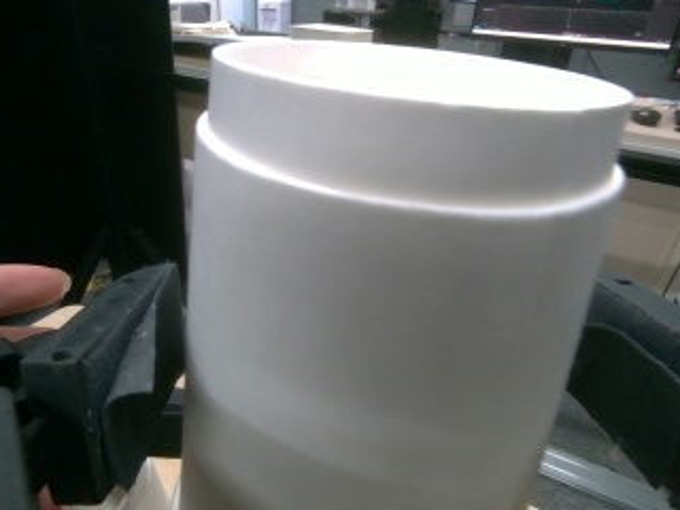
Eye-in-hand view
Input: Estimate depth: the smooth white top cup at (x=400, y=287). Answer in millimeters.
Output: 58 millimeters or so.
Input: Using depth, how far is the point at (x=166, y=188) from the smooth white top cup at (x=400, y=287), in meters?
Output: That's roughly 1.419 meters.
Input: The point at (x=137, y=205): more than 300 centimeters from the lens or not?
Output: No
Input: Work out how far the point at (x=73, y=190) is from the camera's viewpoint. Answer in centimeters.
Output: I'd estimate 136.9 centimeters.
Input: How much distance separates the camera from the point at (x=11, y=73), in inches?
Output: 45.7 inches or so.
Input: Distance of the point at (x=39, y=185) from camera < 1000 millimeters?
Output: No
